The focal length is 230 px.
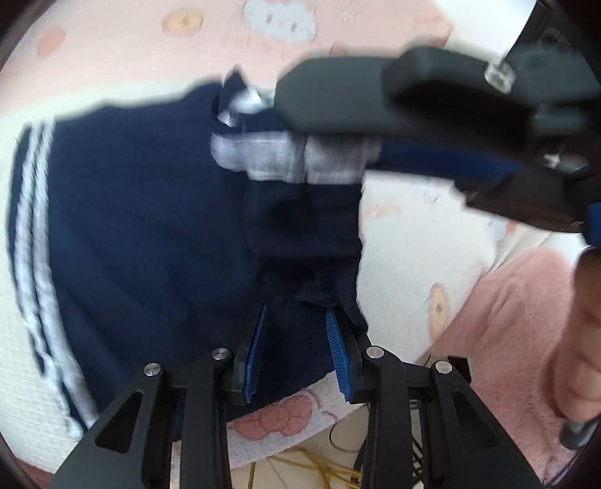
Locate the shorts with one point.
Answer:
[132,233]

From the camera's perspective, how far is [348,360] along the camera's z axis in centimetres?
7.5

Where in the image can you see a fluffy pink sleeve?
[507, 320]
